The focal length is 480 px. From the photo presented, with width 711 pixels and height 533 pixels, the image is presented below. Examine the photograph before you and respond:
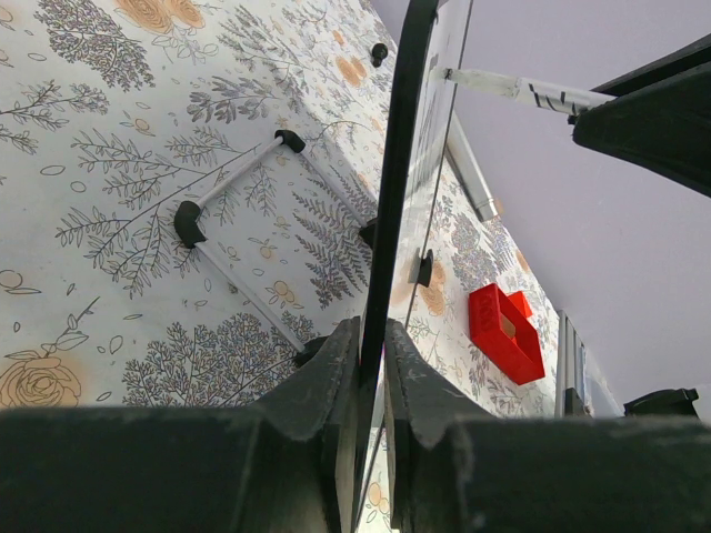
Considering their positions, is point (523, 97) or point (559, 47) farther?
point (559, 47)

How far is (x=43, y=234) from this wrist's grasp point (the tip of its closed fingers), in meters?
0.14

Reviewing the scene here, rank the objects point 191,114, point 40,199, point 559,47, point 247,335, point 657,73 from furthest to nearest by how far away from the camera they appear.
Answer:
point 559,47
point 191,114
point 247,335
point 40,199
point 657,73

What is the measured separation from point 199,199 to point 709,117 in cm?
24.0

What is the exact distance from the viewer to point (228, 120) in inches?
12.74

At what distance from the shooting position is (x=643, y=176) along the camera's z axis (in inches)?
27.63

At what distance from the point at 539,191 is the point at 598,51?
0.707 ft

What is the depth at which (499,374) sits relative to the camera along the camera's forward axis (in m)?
0.49

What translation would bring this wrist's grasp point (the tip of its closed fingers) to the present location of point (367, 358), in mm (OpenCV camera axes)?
(-1, 3, -26)

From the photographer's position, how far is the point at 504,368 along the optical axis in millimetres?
494

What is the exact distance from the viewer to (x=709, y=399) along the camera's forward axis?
0.46 m

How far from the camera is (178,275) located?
23.8 centimetres

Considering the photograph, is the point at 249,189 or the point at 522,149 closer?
the point at 249,189

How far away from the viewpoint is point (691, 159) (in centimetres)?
17.5

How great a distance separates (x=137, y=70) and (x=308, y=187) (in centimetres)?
13.4

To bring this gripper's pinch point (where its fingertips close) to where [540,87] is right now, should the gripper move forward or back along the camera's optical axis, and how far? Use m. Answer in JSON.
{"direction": "forward", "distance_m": 0.039}

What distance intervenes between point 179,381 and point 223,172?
0.453 ft

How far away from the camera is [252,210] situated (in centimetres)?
30.3

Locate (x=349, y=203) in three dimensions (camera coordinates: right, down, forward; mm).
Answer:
(-5, -52, 401)

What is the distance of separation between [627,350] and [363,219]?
64.8cm

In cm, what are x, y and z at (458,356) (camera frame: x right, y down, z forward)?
(9.5, 8.3, 43.4)

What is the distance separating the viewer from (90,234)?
0.694ft

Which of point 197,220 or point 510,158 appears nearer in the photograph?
point 197,220

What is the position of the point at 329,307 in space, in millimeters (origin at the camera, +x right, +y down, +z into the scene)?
(-17, 27, 320)

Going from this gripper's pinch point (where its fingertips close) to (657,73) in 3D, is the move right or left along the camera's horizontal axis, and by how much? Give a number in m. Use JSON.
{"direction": "right", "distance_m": 0.113}

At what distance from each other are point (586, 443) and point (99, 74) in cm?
29.2

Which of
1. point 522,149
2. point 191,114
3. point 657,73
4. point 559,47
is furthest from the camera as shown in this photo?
point 522,149
